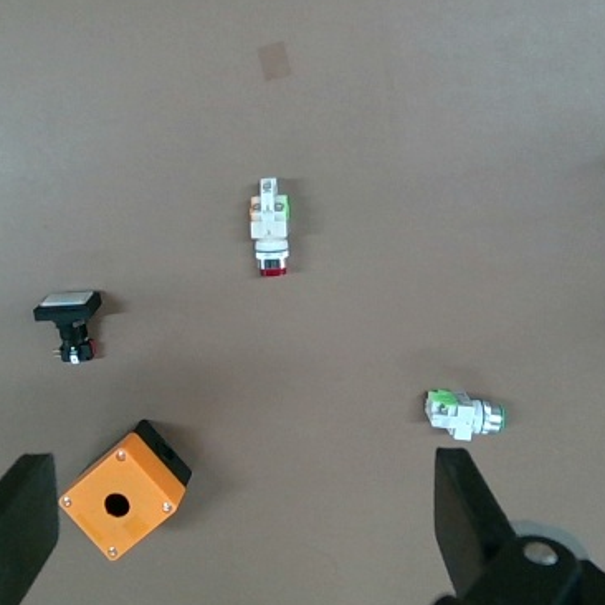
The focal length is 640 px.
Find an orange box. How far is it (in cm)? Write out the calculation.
Pixel: (128, 493)
Edges: (99, 458), (158, 525)
Size in pixels = sqrt((158 - 99)^2 + (525 - 458)^2) = 89 px
Actual size: about 7.4 cm
Distance = focal length * actual size / size in pixels = 640 * 7.4 / 89 = 53.2 cm
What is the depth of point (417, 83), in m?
0.542
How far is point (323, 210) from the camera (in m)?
0.558
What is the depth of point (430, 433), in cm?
57.0
